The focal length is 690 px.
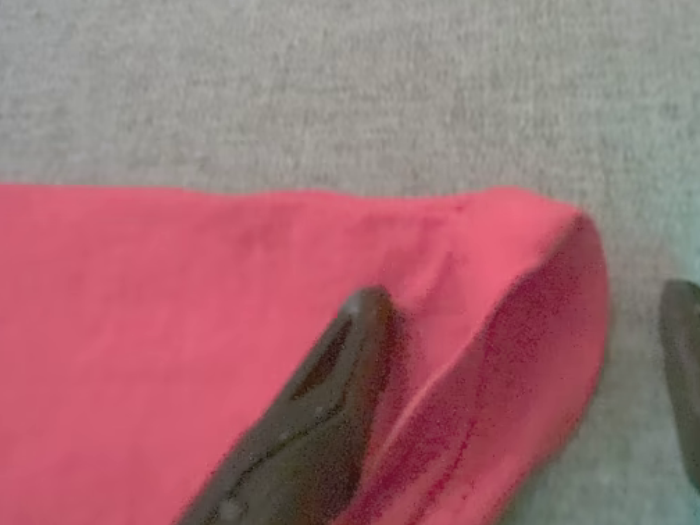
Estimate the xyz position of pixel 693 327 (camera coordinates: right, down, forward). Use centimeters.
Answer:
(4.5, 0.9, 8.4)

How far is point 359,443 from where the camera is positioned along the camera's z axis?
0.091 m

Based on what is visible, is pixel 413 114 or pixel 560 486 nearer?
pixel 560 486

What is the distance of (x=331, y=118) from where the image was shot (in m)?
0.127

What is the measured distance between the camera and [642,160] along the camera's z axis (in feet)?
0.333

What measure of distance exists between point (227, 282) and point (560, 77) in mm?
65

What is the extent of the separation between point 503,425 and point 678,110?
0.059 meters

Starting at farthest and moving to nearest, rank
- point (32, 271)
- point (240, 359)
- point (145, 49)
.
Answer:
point (145, 49), point (32, 271), point (240, 359)

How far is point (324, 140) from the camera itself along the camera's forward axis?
12.5cm

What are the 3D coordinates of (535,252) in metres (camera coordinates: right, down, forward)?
(0.024, -0.001, 0.088)

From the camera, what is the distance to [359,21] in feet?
0.447

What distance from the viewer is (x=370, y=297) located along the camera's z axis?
0.103m

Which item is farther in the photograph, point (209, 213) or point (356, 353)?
point (209, 213)

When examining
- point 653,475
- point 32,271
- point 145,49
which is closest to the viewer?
point 653,475

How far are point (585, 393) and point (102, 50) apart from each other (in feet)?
0.407

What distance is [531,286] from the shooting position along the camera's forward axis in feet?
0.302

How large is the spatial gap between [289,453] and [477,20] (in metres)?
0.086

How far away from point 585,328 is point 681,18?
0.203 ft

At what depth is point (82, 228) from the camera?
132 millimetres

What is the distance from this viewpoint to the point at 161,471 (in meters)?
0.105

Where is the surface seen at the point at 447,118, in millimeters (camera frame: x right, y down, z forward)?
(17, -25, 118)

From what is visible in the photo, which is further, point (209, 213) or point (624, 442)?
point (209, 213)

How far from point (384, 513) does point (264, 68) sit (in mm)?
87
